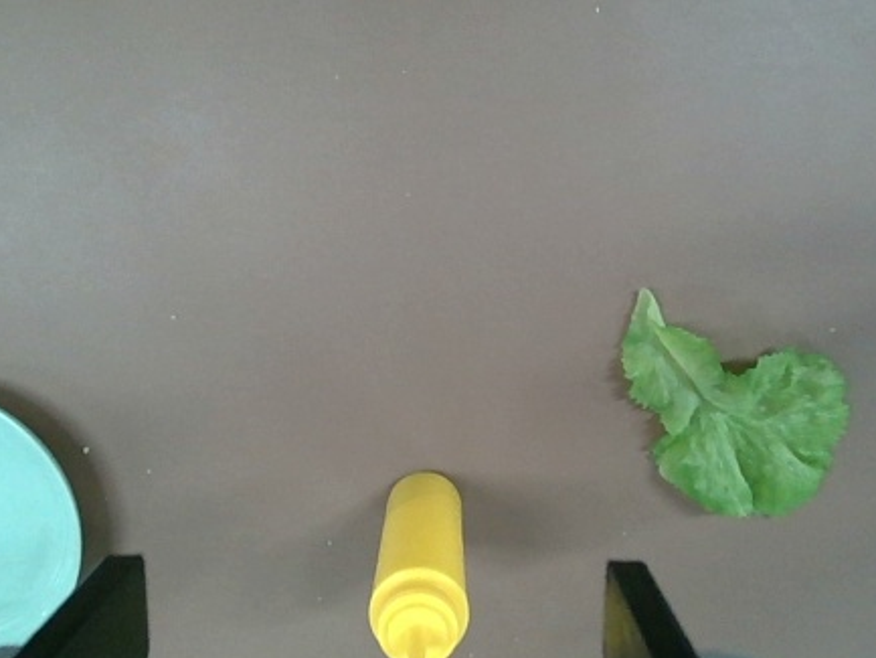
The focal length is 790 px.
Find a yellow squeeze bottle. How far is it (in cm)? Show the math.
Position in the image: (417, 598)
Edge pixels: (374, 630), (469, 610)
Span in the image = √((469 − 374)² + (630 − 610)²) = 97 px
Physical span ≈ 4.6 cm
Distance = focal length × physical span ÷ span in the image = 790 × 4.6 ÷ 97 = 37.5 cm
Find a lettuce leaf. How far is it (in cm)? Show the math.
Position in the image: (745, 450)
Edge pixels: (630, 382), (832, 458)
Span in the image = √((832 − 630)² + (458 − 382)²) = 216 px
Physical span ≈ 13.9 cm
Distance = focal length × physical span ÷ span in the image = 790 × 13.9 ÷ 216 = 50.8 cm
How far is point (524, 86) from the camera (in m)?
0.47
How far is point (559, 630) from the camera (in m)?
0.52
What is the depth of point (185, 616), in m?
0.52
